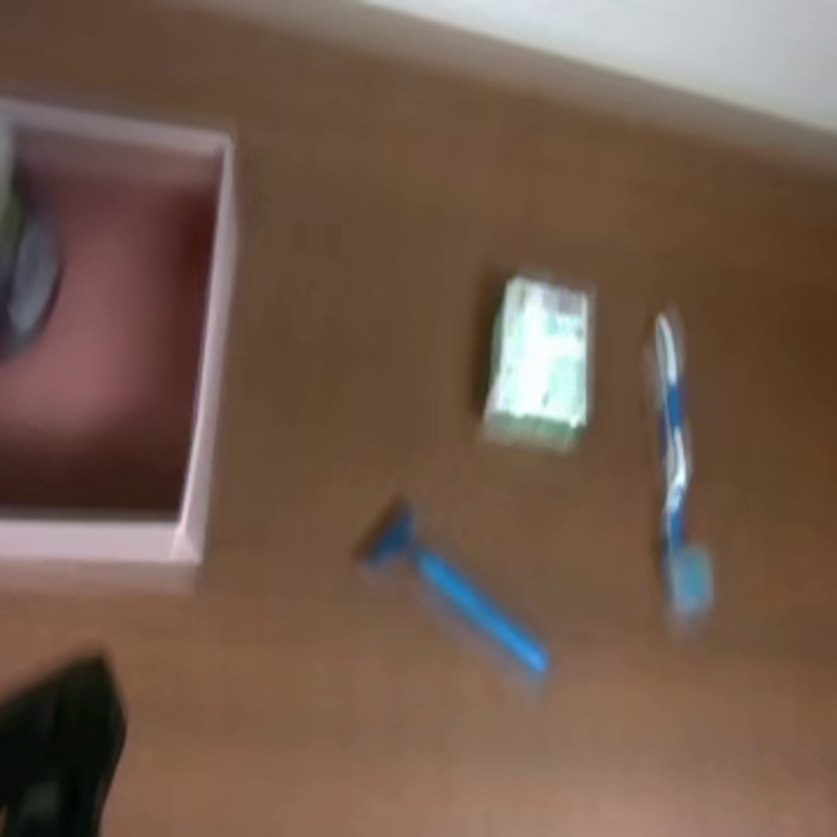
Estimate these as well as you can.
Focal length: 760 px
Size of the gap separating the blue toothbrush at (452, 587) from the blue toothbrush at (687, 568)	0.085 m
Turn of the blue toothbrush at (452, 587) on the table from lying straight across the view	46 deg
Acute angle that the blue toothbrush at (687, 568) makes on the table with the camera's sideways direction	86 deg
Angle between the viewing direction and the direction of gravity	22 deg
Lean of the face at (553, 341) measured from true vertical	89 deg
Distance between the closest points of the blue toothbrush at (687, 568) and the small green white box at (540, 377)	0.056 m
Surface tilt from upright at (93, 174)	2 deg
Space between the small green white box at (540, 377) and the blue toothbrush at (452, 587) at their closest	0.067 m
